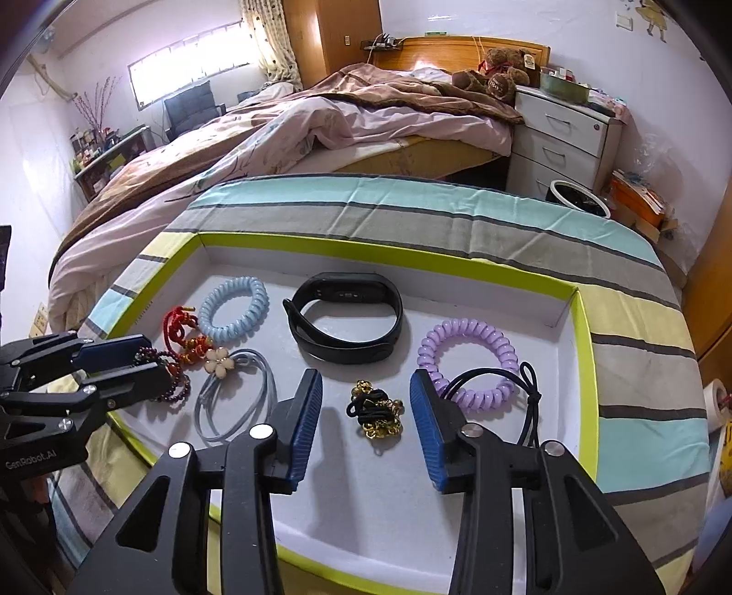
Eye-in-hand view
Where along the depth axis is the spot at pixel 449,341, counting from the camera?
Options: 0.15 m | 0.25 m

0.15 m

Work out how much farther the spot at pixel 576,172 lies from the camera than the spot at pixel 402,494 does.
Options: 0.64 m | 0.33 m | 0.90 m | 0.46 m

0.64 m

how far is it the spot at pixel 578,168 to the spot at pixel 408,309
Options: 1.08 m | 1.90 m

1.08 m

